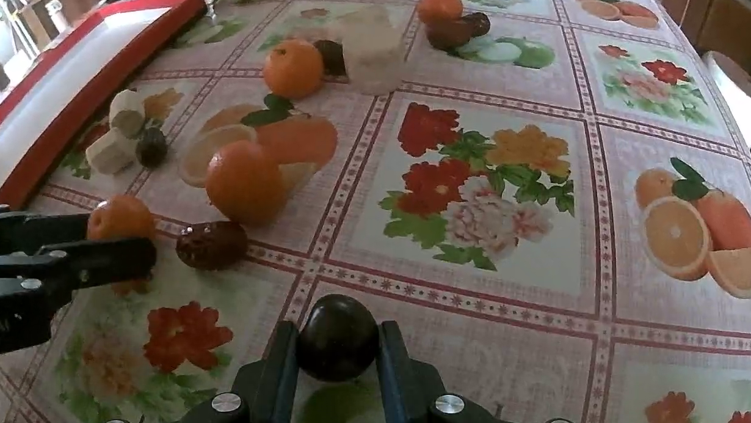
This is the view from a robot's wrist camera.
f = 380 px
- Edge to edge, how wide is the dark brown fruit at (208, 245) in cm?
- 2.0cm.
- Which has more distance from the camera: the dark brown fruit at (208, 245) or the orange at (293, 66)?
- The orange.
- How far off is the dark round fruit at (337, 347) from whoever took this picture in cm?
- 11.0cm.
